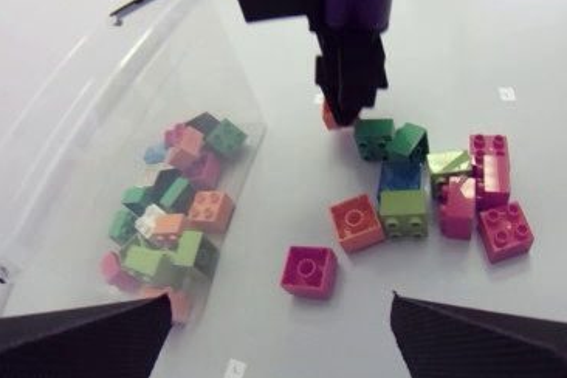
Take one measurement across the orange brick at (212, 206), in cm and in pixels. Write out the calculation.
Physical size ≈ 3.4 cm
Edge pixels: (205, 229), (217, 191)
Apparent size = √((217 − 205)² + (229 − 191)²) = 40 px
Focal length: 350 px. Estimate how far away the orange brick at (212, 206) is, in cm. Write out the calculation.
Distance = focal length × physical size ÷ apparent size = 350 × 3.4 ÷ 40 = 29.8 cm
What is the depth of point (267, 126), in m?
0.37
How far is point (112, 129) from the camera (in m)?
0.17
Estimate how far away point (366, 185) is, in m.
0.28
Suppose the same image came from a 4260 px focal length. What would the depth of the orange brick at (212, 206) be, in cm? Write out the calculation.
Distance = focal length × physical size ÷ apparent size = 4260 × 3.4 ÷ 40 = 362.1 cm
